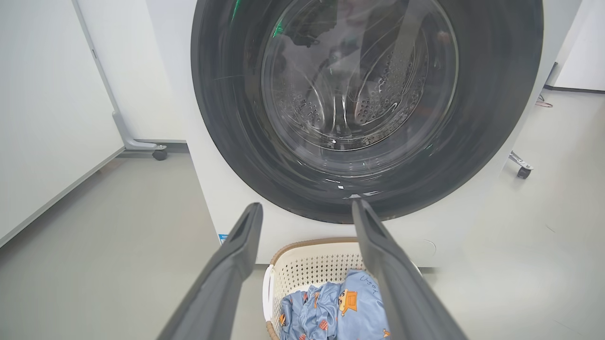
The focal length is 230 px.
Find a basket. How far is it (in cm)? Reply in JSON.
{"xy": [306, 264], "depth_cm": 55.1}
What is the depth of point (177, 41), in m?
0.326
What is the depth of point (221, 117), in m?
0.374
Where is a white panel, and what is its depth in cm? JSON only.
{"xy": [47, 117], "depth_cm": 73.9}
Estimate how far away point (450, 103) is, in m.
0.365
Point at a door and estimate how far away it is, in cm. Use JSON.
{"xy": [227, 117], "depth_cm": 37.5}
